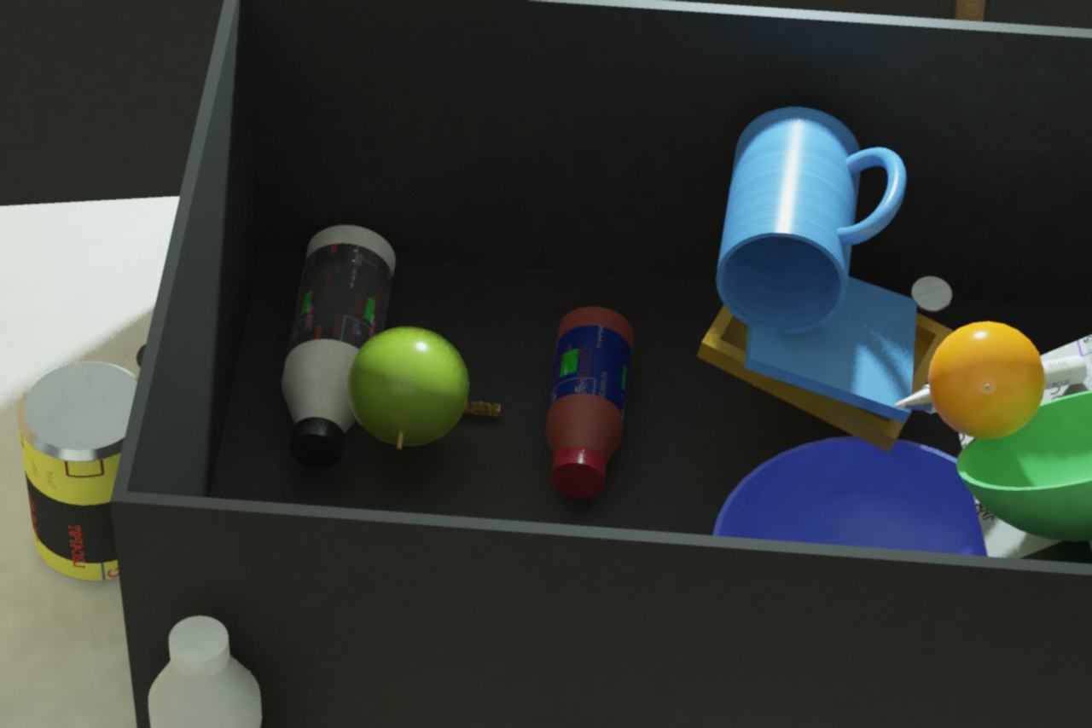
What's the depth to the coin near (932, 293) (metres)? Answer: 2.35 metres.
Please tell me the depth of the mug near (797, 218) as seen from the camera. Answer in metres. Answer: 2.24 metres.
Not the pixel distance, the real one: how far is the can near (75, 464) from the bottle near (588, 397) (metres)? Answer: 0.30 metres.
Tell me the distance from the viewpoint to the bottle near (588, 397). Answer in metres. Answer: 2.35 metres.
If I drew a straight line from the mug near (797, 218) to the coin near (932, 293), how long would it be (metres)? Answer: 0.14 metres.
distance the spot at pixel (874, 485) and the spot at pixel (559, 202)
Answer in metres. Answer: 0.27 metres.
